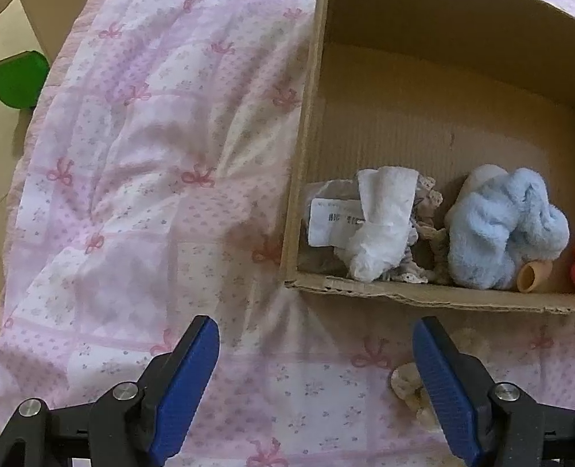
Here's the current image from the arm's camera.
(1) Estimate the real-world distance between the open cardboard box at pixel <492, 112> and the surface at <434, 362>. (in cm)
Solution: 23.5 centimetres
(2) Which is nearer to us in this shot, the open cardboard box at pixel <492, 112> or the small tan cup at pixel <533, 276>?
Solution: The small tan cup
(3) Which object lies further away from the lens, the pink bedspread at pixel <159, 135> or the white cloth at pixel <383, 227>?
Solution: The pink bedspread
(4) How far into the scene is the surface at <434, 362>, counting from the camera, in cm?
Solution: 8.6 centimetres
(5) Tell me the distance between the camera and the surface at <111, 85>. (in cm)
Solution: 25.1 centimetres
